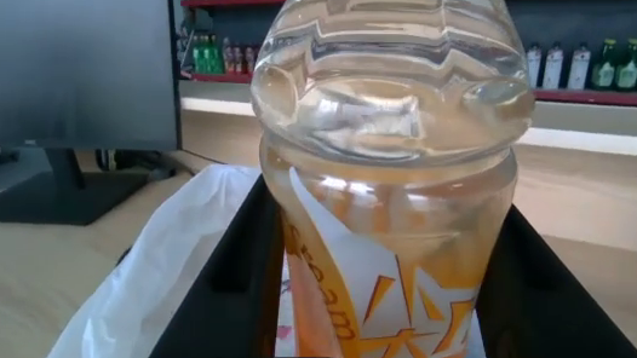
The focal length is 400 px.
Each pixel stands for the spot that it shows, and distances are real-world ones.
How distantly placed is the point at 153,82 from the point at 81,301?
1.043ft

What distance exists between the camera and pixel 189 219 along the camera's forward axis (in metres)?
0.452

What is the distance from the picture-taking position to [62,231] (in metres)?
0.622

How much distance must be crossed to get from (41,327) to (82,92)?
36.6 centimetres

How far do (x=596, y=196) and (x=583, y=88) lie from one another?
129.4 cm

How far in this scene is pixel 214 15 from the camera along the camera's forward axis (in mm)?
2038

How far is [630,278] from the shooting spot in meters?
0.426

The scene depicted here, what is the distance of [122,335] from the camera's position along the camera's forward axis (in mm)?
346

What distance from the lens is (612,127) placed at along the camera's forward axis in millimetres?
370

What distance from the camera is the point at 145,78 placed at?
1.996 ft

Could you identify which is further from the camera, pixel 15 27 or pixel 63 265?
pixel 15 27

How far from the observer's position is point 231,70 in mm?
1813

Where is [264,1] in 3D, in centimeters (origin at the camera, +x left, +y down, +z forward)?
(24.9, -81.8, 186.5)

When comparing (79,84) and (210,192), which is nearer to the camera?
(210,192)

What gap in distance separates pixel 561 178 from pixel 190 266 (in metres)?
0.464

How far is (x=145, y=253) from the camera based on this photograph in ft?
1.301

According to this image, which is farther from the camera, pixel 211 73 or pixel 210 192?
pixel 211 73

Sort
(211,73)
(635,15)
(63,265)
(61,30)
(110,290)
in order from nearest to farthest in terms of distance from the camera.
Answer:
(110,290) → (63,265) → (61,30) → (635,15) → (211,73)

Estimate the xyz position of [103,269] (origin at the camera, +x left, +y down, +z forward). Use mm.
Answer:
(274, 116, 519)

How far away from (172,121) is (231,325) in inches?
23.19

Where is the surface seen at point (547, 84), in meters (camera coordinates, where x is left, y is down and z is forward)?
(-0.916, -0.381, 1.542)

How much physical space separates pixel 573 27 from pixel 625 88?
309 mm

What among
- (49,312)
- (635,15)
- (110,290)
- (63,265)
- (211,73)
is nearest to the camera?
(110,290)
